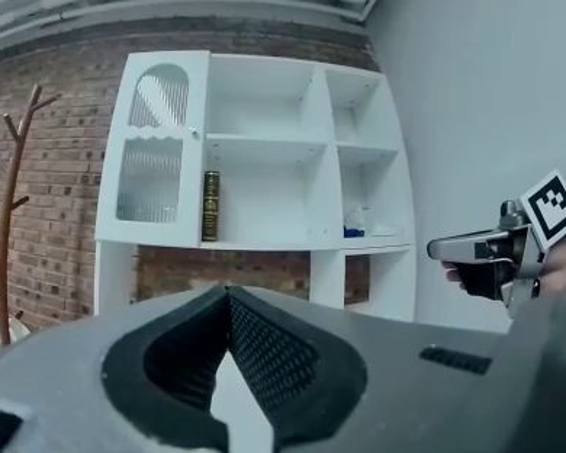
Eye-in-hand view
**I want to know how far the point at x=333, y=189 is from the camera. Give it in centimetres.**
Maybe 67.0 cm.

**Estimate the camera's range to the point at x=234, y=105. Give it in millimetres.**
It's roughly 818 mm from the lens.

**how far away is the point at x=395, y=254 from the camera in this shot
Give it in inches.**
It's 32.1 in away.

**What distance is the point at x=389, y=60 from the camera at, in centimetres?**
That's 107.6 cm.

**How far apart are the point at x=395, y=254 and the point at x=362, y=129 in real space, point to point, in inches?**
approx 21.3 in

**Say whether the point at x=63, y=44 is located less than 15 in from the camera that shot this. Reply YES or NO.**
NO

